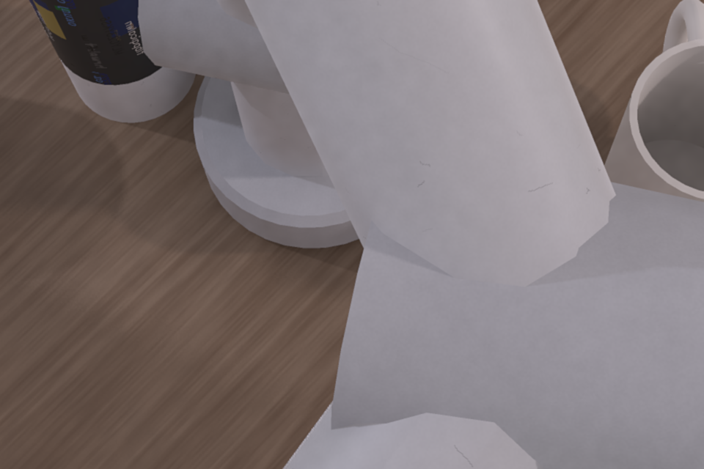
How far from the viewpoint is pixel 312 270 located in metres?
0.59

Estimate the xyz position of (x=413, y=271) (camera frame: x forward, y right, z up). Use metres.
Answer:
(0.296, 0.014, -0.008)

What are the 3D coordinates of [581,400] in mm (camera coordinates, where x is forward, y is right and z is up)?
(292, 51, -37)

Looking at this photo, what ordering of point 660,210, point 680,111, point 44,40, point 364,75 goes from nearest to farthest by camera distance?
point 364,75
point 660,210
point 680,111
point 44,40

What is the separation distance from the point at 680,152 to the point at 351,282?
0.530 feet

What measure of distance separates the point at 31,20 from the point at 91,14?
129 millimetres

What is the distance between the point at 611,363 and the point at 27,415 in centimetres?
34.9

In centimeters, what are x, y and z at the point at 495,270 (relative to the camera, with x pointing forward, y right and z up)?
(29.3, 3.2, -0.8)

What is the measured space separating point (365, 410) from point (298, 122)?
22.8cm

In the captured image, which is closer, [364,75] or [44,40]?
[364,75]

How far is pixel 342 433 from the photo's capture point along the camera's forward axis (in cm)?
31.2

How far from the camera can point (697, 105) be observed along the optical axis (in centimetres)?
56.6

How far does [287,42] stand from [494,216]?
5.9 centimetres

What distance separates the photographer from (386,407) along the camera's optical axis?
0.996 feet

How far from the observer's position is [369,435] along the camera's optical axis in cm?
30.7

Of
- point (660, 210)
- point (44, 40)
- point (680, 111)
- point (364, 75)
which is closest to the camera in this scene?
point (364, 75)

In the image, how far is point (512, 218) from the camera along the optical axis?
0.29 metres

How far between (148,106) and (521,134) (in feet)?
1.14

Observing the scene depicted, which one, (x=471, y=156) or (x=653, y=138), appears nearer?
(x=471, y=156)

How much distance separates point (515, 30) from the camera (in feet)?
0.94

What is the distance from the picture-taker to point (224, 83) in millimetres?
585

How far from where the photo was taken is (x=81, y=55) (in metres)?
0.56
